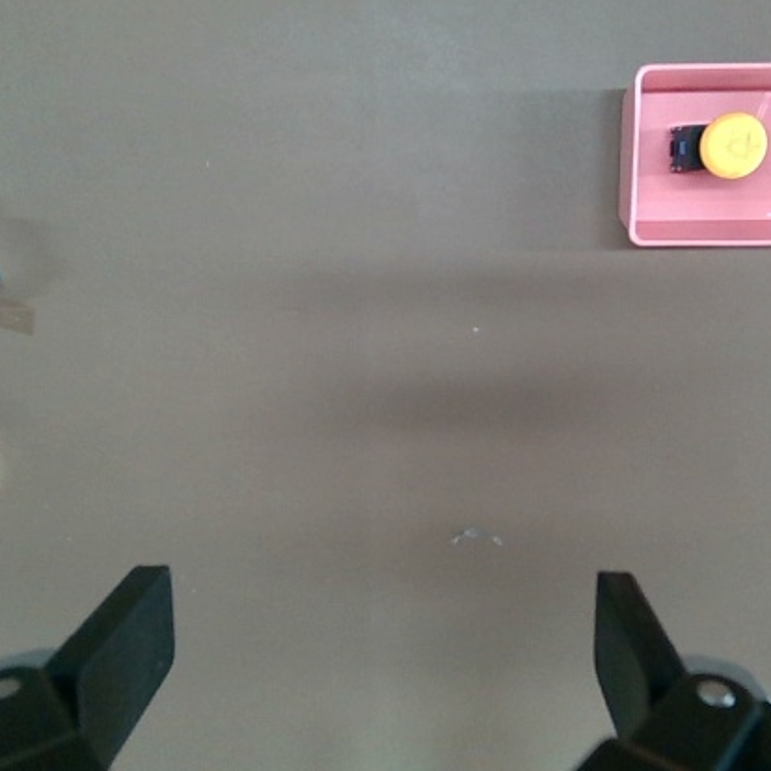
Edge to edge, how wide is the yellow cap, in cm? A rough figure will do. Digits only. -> 4
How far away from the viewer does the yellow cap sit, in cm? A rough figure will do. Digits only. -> 43
